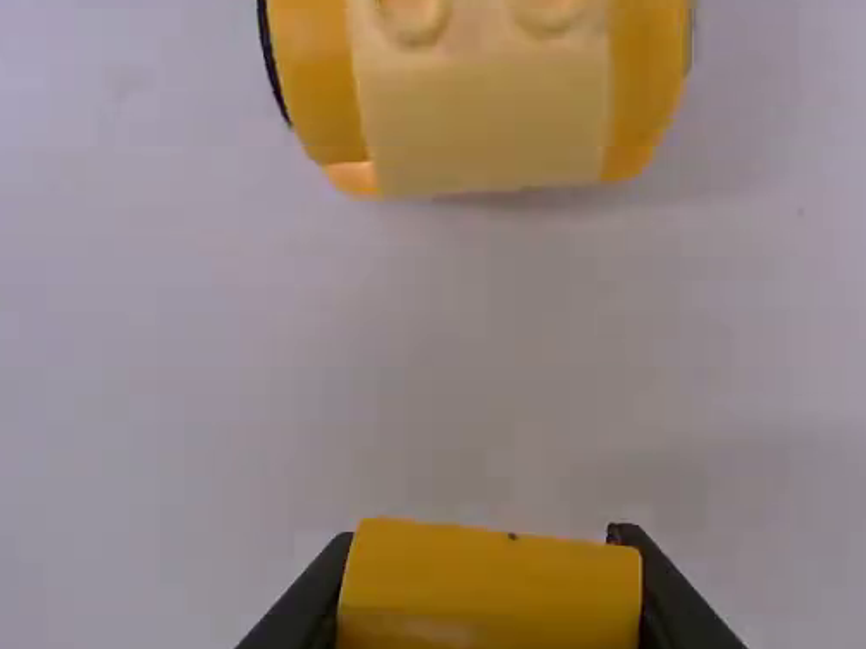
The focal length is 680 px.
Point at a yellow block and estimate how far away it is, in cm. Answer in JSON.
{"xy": [465, 625], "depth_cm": 7.3}
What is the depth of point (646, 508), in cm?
13.8
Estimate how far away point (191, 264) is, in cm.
12.6
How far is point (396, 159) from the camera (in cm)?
9.3
